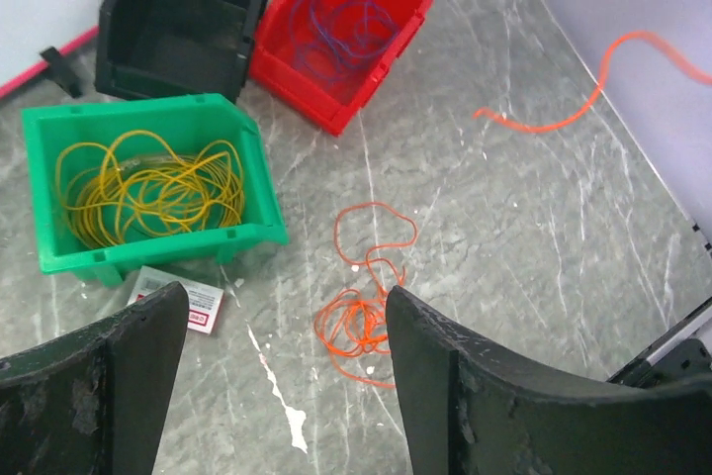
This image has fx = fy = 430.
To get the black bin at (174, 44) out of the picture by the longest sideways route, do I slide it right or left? Right.
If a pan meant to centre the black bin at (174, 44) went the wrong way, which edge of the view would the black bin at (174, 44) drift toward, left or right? Left.
